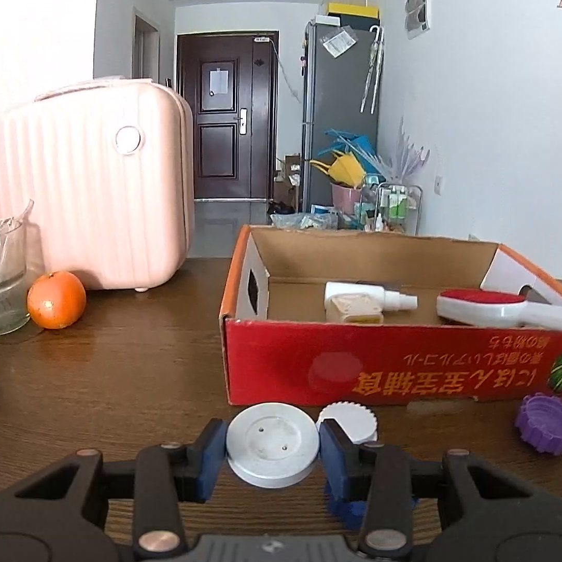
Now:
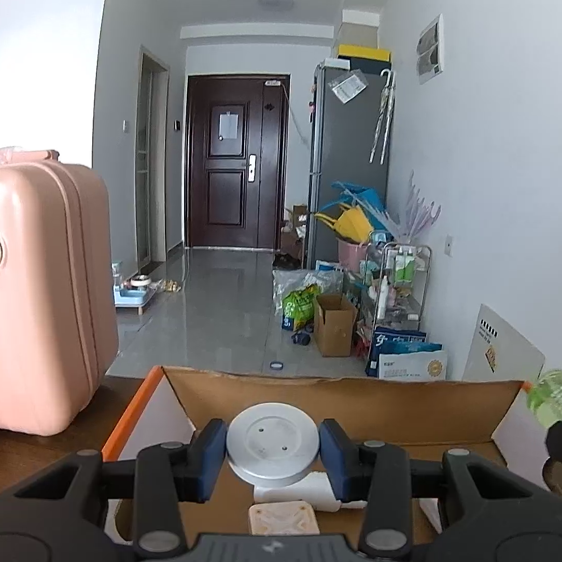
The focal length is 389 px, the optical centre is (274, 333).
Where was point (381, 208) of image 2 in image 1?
[373, 153]
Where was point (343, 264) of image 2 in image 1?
[338, 207]
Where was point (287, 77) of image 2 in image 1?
[276, 33]
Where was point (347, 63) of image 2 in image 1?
[337, 20]
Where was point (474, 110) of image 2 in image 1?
[459, 64]
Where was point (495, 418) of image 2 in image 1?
[482, 271]
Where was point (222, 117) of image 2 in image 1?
[212, 74]
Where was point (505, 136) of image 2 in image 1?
[488, 86]
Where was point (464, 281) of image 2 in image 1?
[453, 216]
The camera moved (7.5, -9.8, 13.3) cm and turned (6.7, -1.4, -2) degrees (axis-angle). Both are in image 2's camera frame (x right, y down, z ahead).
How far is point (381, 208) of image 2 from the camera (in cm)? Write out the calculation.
In image 1: (373, 153)
Lens distortion: too large to triangulate
Depth by eye ≈ 220.9 cm
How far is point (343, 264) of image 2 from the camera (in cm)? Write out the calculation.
In image 1: (338, 207)
Lens distortion: too large to triangulate
Depth by eye ≈ 253.1 cm
